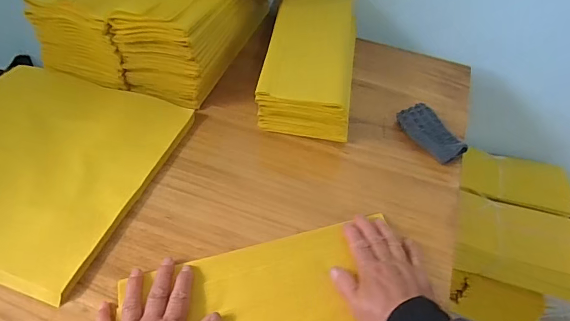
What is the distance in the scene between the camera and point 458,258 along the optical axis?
2.519 feet

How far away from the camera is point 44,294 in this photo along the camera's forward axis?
410mm

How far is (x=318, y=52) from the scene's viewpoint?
0.606m

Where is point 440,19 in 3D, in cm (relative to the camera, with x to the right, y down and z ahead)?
(48.6, -44.1, 124.8)

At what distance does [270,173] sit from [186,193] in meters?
0.114

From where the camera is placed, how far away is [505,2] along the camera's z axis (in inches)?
43.70

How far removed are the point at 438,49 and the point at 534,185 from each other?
1.921ft

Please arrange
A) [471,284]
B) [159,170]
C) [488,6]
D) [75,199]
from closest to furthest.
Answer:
[75,199] < [159,170] < [471,284] < [488,6]

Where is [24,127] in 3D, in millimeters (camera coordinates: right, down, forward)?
(-355, -44, 545)

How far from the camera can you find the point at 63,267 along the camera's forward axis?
0.422 m

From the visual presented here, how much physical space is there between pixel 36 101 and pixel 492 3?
115.5 centimetres

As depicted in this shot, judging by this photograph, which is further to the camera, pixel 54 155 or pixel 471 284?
pixel 471 284

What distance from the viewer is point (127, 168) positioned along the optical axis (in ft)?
1.722

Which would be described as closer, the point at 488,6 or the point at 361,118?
the point at 361,118

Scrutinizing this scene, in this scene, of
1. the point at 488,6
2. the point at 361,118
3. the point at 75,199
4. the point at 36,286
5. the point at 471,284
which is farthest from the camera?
the point at 488,6

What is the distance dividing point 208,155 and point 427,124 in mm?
317

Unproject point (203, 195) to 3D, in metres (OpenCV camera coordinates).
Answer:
(-0.105, 0.044, 0.511)

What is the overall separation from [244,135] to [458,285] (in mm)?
519

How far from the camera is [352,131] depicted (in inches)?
23.66

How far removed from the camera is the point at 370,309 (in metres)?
0.390

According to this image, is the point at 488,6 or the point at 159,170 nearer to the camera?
the point at 159,170

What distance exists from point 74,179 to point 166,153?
0.117 meters

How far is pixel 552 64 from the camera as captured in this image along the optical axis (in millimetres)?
1084
